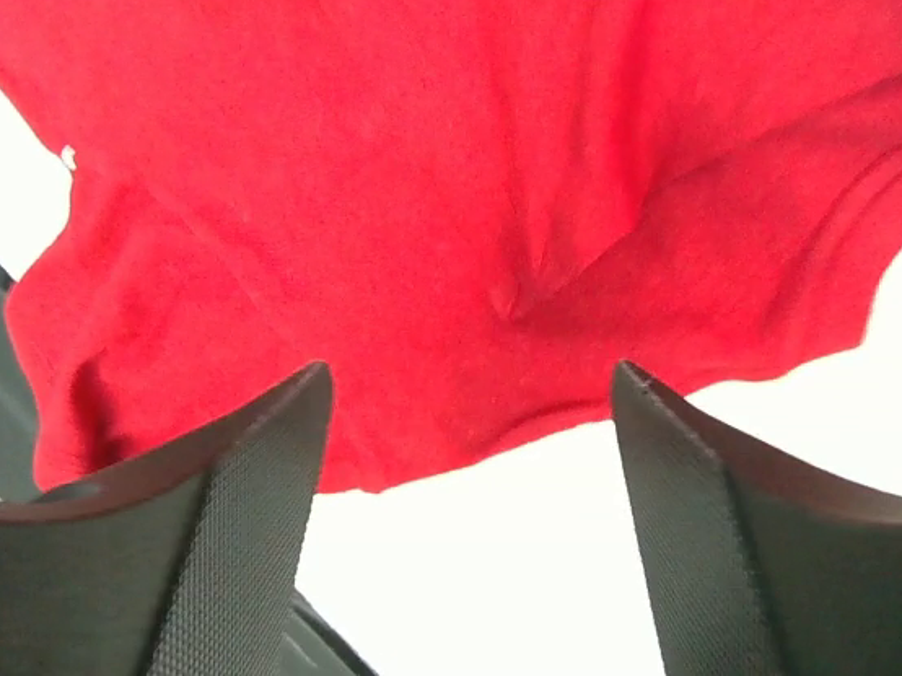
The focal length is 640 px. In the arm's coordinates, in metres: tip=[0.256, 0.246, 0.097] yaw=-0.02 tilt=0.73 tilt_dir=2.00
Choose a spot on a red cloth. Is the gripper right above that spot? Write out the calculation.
Red cloth: pixel (469, 150)
Spot straight below the gripper: (558, 296)
Offset right in the picture ≈ -0.033 m
Offset up in the picture ≈ 0.049 m
Picture right, in the arm's axes = (cos(yaw), sin(yaw)) = (cos(-0.02), sin(-0.02)) = (1.000, -0.020)
Picture up, in the arm's axes = (-sin(yaw), cos(yaw)) = (0.020, 1.000)
Move = offset right · picture right + offset up · picture up = -0.033 · (1.000, -0.020) + 0.049 · (0.020, 1.000) = (-0.032, 0.050) m
Target = tip + move = (0.256, 0.246) + (-0.032, 0.050) = (0.224, 0.296) m
Distance to move = √((-0.032)² + 0.050²) = 0.059 m
Lined up (within 0.02 m)? 0.059 ≥ 0.02, so no
